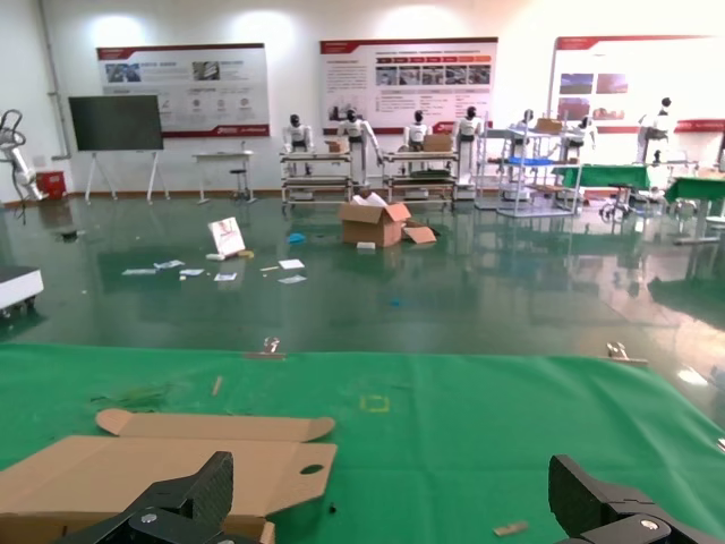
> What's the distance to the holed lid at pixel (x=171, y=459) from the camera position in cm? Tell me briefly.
I'd estimate 48.3 cm.
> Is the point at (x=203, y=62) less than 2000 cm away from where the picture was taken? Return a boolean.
true
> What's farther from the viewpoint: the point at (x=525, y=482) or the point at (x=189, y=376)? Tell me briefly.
The point at (x=189, y=376).
